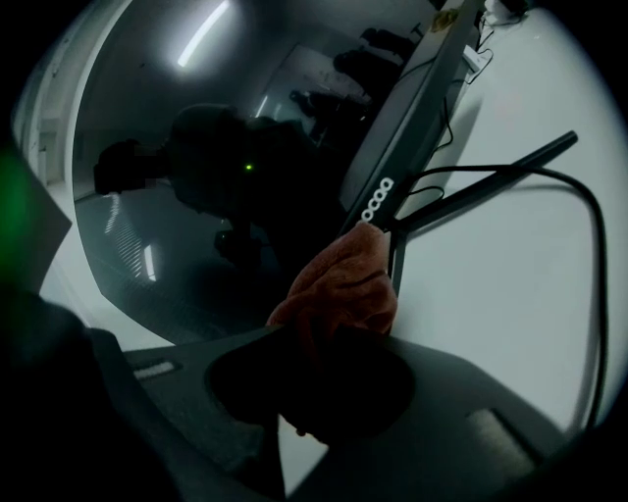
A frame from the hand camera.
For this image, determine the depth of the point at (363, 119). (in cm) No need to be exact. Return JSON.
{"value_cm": 7}
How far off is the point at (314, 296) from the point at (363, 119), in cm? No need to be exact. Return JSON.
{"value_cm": 11}
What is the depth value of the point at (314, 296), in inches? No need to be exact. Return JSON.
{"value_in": 4}
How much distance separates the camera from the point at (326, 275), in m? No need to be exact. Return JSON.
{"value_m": 0.10}
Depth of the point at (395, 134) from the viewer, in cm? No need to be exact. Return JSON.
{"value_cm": 7}
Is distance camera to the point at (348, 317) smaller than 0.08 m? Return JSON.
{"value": false}
